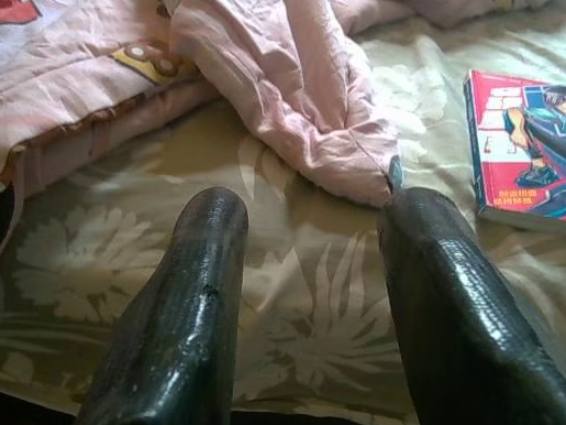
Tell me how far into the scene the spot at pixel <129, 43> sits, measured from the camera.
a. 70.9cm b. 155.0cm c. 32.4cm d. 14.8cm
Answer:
c
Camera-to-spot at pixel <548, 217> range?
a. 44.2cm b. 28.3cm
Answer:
b
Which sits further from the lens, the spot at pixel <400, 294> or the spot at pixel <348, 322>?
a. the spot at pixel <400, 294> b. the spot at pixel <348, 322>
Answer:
b
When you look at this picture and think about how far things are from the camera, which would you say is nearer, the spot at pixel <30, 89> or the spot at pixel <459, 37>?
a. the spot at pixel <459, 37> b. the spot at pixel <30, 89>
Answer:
b
